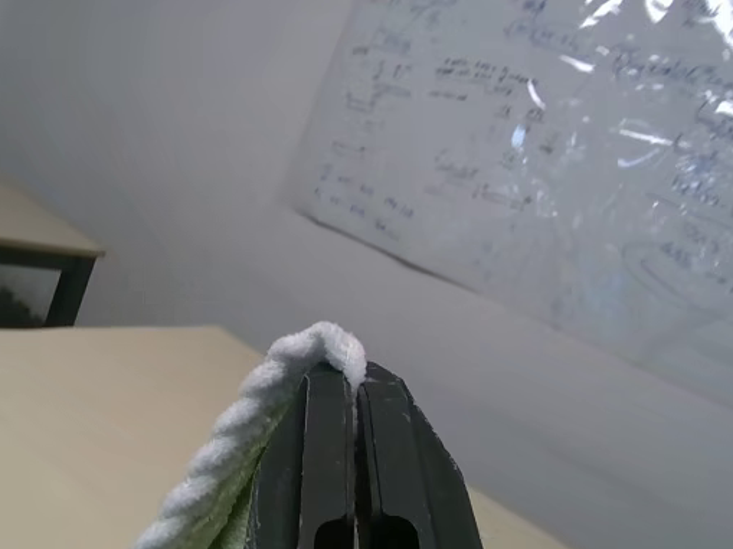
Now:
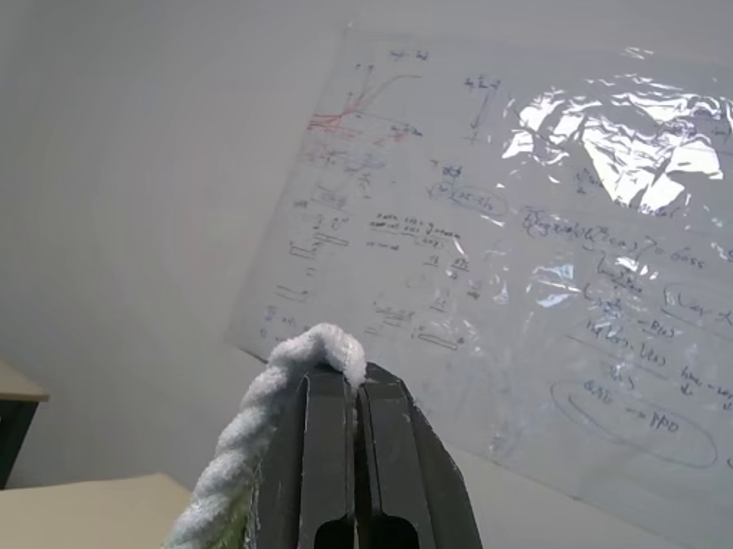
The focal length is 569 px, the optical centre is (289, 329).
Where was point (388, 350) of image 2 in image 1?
[447, 212]
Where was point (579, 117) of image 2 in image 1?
out of view
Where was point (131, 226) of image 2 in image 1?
[181, 81]
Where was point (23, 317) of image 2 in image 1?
[76, 181]
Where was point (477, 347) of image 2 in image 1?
[545, 207]
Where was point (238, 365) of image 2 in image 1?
[291, 227]
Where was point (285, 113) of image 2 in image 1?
out of view
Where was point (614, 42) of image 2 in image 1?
out of view
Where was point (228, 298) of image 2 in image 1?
[281, 157]
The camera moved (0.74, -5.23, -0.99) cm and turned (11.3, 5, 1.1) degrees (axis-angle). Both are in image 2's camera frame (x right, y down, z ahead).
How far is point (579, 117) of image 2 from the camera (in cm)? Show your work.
In image 1: out of view, so can't triangulate
Depth by eye ≈ 99.2 cm
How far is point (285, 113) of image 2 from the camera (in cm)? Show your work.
In image 1: out of view, so can't triangulate
Depth by eye ≈ 122.9 cm
